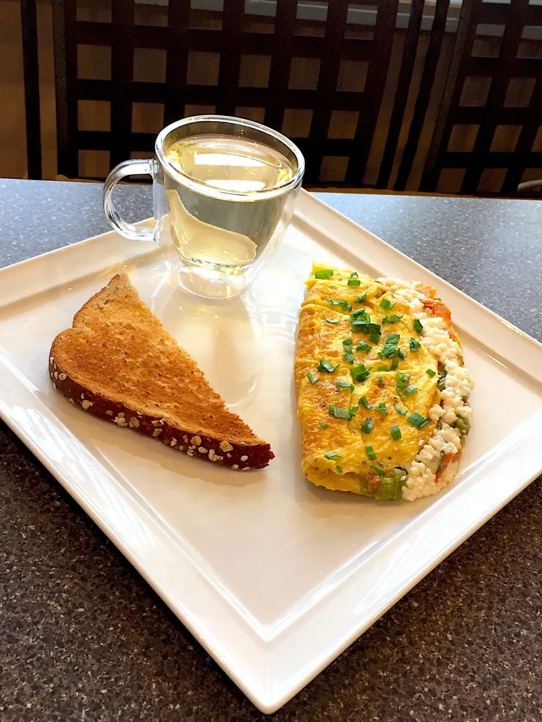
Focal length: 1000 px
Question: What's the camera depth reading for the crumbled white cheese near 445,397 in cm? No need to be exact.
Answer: 55 centimetres

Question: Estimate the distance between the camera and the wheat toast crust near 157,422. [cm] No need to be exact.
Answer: 52 centimetres

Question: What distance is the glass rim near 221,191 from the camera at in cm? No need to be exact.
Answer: 57 centimetres

